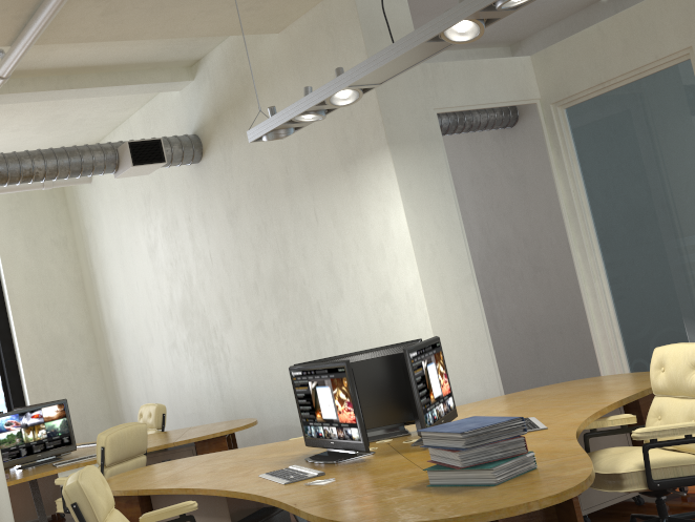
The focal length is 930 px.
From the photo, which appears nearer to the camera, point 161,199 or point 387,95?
point 387,95

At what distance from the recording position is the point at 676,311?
8134 mm

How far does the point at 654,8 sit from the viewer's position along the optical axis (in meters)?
7.83

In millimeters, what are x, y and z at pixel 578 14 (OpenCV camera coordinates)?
(2623, -2883, 11877)

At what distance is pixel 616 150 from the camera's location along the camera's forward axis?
27.4ft

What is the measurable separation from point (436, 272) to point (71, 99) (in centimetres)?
422

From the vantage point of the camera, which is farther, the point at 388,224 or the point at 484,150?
the point at 484,150

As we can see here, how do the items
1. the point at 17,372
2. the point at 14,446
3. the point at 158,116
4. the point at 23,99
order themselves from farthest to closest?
the point at 17,372, the point at 158,116, the point at 23,99, the point at 14,446

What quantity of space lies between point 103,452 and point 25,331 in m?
5.79

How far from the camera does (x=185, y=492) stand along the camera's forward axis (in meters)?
5.31

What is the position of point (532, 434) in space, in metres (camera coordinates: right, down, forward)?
(0.92, 0.89, 5.06)

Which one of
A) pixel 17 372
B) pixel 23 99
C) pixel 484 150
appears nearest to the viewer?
pixel 23 99

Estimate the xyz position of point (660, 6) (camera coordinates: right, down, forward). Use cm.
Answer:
(229, -191, 778)

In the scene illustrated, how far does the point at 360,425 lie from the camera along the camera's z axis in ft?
16.8

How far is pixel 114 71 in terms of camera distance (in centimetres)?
928

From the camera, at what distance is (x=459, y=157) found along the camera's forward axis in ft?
44.8

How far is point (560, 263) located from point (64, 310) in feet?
21.7

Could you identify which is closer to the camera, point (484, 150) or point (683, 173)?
point (683, 173)

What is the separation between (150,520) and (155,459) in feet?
11.2

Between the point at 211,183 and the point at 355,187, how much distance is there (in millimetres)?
2351

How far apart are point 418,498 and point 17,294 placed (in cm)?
982

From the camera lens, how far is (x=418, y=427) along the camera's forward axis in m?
5.21

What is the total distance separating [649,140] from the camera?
8.11 meters
